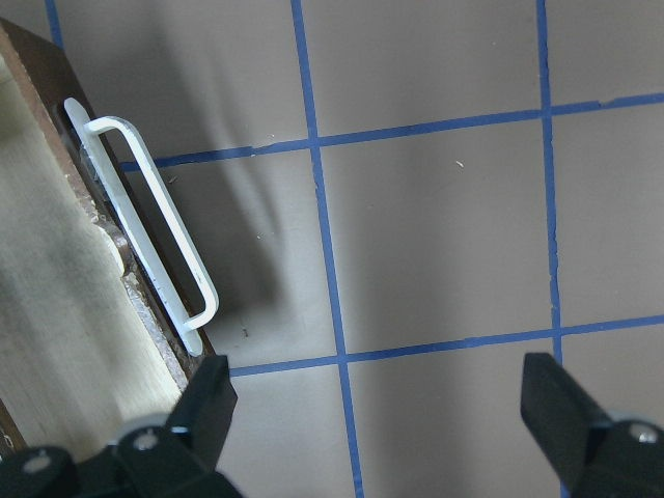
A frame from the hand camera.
Measured from the fingertips, the long white bar handle near (88, 130) is 28.5 cm away.
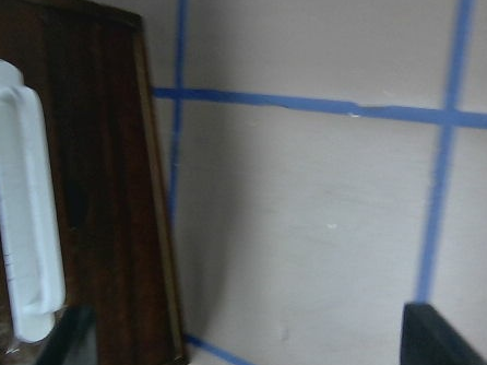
Measured from the fingertips, the handle near (12, 104) is 27.2 cm away.
